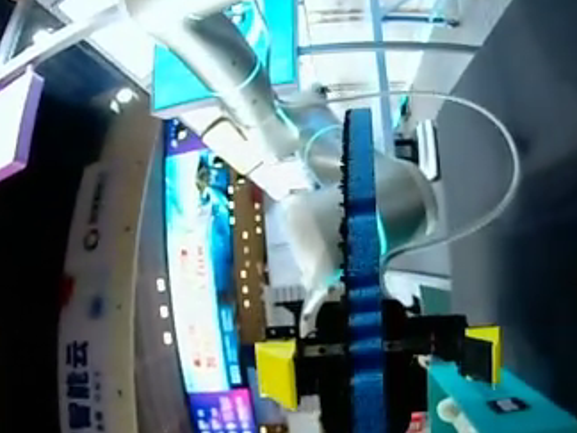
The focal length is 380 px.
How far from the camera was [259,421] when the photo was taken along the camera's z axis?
5.943 meters

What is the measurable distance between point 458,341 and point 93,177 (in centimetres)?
610.3

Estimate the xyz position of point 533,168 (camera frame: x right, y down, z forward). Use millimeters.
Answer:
(352, -90, 475)

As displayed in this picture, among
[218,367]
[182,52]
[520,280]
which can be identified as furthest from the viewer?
[218,367]

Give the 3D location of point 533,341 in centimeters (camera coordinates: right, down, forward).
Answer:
(37.6, 18.2, 46.9)

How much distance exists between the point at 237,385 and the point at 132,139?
443.9cm

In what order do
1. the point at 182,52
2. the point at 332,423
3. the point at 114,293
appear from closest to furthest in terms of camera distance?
the point at 332,423 < the point at 182,52 < the point at 114,293

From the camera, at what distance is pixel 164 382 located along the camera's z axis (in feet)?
18.819

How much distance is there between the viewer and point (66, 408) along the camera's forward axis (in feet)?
14.315

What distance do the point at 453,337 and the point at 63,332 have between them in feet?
19.335

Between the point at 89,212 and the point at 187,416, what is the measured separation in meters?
3.866

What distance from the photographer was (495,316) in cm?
63.1

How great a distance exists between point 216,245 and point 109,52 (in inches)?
149.73

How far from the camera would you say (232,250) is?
6.424 meters

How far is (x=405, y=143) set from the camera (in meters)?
3.360

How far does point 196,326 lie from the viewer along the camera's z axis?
6.284 meters

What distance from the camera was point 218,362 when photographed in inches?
243.08

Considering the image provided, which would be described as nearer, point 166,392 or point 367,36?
point 367,36

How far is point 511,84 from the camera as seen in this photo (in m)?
0.522

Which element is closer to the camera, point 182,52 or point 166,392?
point 182,52

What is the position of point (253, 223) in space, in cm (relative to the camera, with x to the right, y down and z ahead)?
(-59.7, 10.9, 649.9)

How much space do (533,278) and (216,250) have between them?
20.239 feet

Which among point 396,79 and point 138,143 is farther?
point 138,143
